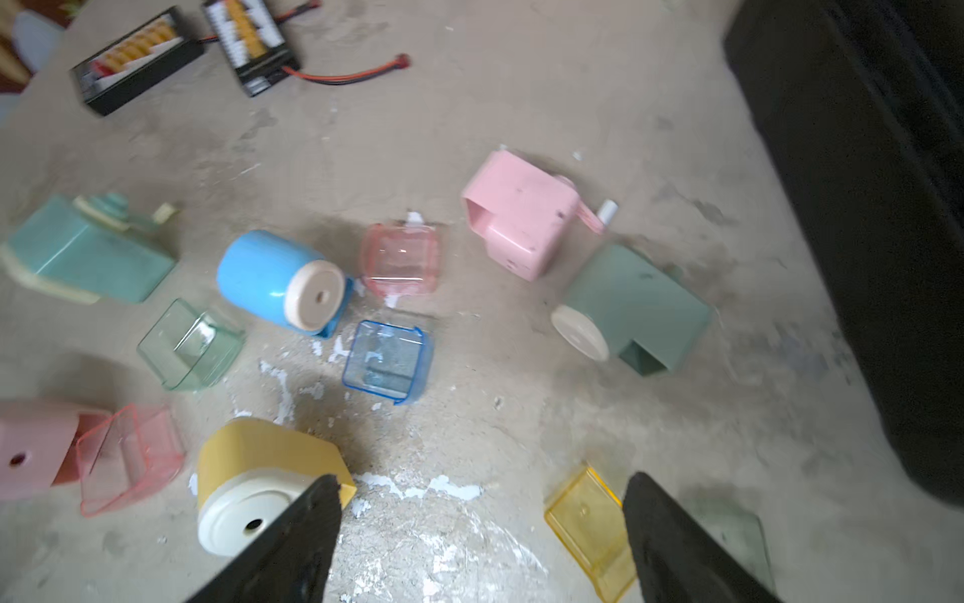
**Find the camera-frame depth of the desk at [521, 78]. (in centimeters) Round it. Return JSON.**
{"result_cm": 35}

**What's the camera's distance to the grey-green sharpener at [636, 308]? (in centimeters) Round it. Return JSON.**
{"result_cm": 22}

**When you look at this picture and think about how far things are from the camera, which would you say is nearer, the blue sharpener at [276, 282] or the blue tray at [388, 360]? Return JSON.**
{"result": "blue sharpener"}

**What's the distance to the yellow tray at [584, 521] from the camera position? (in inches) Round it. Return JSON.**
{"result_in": 10}

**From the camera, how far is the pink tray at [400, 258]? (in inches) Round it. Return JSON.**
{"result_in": 12}

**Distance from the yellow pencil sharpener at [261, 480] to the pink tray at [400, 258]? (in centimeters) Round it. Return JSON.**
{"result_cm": 19}

